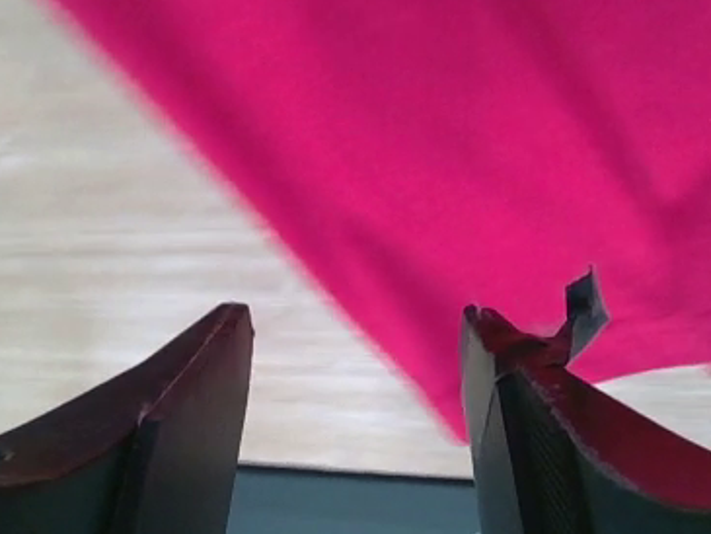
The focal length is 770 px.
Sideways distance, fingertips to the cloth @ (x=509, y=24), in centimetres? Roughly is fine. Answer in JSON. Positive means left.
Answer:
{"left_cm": -4}
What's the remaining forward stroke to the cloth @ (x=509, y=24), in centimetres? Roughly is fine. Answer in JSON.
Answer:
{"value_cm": 7}
